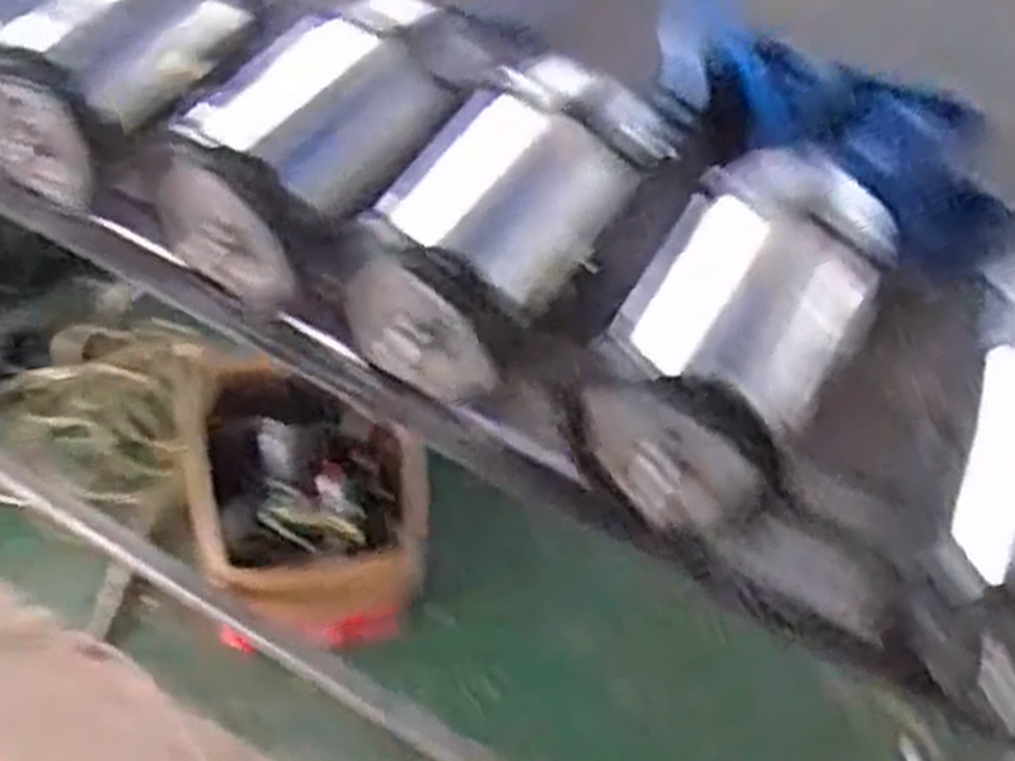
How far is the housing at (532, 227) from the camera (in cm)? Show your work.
Edge pixels: (606, 77), (377, 369)
Actual size ≈ 25.8 cm
Size in the image = √((606 − 377)² + (369 − 77)²) = 371 px
Focal length ≈ 1190 px
Depth = focal length × actual size / size in the image = 1190 × 25.8 / 371 = 82.8 cm
